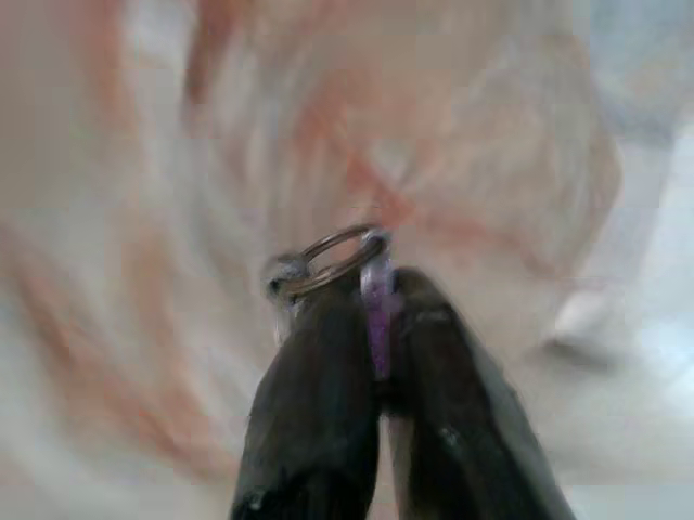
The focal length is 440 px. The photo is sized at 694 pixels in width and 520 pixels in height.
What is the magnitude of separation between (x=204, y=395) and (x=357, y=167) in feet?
0.42

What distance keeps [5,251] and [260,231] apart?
0.09 metres

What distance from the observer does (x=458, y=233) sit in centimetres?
29.0

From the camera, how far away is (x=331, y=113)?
0.19m

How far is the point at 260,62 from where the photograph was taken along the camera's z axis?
163 mm

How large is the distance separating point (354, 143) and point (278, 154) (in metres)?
0.04

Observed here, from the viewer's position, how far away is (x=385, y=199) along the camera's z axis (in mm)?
233

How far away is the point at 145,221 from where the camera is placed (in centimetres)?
15.4

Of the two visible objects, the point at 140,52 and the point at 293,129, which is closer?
the point at 140,52

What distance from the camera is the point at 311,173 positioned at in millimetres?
195

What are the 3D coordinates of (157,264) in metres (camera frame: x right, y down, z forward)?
(-0.070, 0.004, 0.161)

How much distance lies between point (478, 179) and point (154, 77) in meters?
0.21

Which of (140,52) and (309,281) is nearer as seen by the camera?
(309,281)

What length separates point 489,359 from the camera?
0.07m

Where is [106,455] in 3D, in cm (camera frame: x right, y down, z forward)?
(-9.5, 8.0, 17.3)

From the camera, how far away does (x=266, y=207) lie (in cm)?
18.4

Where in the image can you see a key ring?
(326,261)

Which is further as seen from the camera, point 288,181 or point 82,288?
point 288,181
